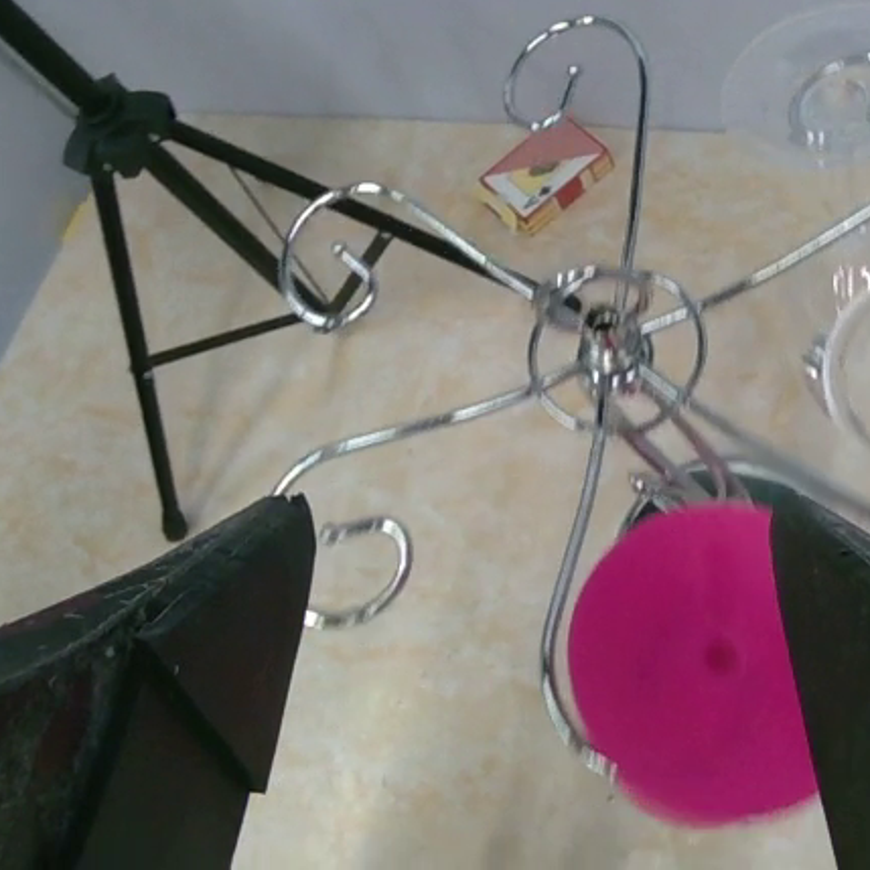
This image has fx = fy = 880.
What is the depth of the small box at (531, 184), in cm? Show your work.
True size ≈ 9.8 cm
Edge pixels: (498, 213), (591, 135)
Size in the image = √((591 − 498)² + (213 − 135)²) = 121 px
Depth = focal length × true size / size in the image = 880 × 9.8 / 121 = 71.3 cm
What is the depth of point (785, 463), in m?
0.57
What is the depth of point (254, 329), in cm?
66.2
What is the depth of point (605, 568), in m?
0.22
